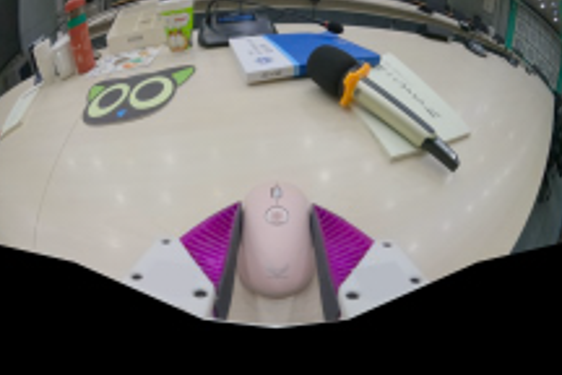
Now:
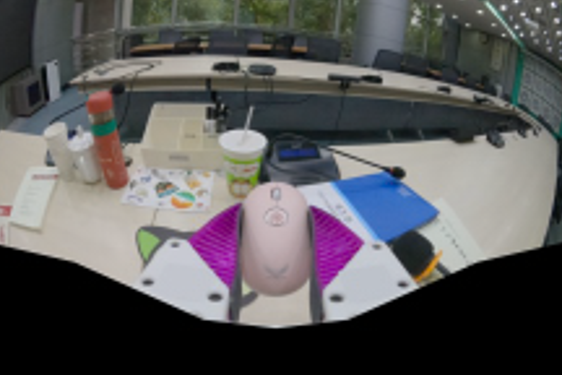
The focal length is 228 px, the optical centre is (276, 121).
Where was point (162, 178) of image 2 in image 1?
[121, 57]
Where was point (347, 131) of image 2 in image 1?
hidden
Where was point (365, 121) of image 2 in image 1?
hidden
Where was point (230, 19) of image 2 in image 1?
out of view
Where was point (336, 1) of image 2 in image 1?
out of view
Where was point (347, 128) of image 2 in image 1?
hidden
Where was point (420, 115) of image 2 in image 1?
hidden
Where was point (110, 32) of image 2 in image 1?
out of view
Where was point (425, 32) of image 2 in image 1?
out of view
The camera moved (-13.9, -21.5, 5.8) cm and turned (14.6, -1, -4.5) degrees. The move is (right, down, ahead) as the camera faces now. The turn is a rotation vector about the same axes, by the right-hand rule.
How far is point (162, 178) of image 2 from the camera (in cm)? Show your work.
In image 1: (121, 57)
Lens distortion: too large to triangulate
Depth ≈ 49.0 cm
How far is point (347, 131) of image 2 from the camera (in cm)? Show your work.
In image 1: hidden, so can't triangulate
Depth ≈ 227.2 cm
